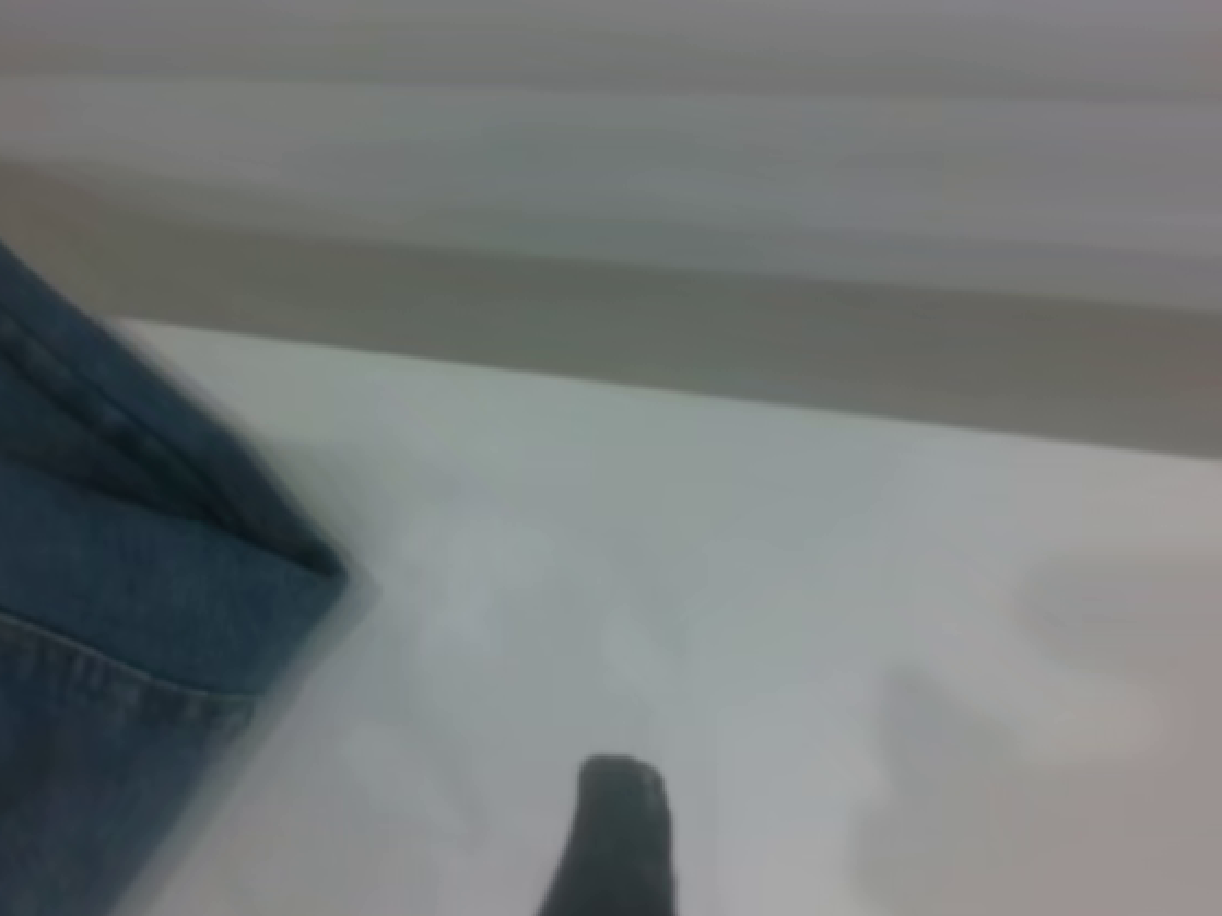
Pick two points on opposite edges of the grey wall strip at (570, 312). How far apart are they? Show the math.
Real size ≈ 4.1 cm
Opposite edges: (562, 375), (577, 262)
Size in pixels = √((577 - 562)² + (375 - 262)²) = 114 px
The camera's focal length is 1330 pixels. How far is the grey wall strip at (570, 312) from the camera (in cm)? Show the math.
Depth = focal length × real size / size in pixels = 1330 × 4.1 / 114 = 47.8 cm
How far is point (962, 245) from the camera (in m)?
0.421
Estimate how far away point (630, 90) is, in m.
0.434
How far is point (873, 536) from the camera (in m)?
0.395
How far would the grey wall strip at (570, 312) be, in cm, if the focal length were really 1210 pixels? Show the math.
Depth = focal length × real size / size in pixels = 1210 × 4.1 / 114 = 43.5 cm
